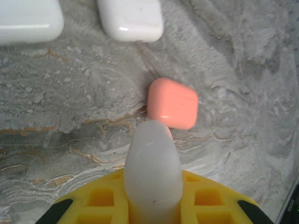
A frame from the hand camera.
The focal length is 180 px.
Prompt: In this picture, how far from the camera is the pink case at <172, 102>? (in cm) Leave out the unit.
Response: 16.5

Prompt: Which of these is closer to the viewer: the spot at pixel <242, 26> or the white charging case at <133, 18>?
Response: white charging case at <133, 18>

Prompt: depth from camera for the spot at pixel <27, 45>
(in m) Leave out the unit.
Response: 0.114

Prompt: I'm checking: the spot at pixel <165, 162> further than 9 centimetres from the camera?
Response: No.

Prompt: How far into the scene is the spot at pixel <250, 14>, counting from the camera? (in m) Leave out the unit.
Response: 0.349

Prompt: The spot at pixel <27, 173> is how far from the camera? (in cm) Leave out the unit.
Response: 11.0

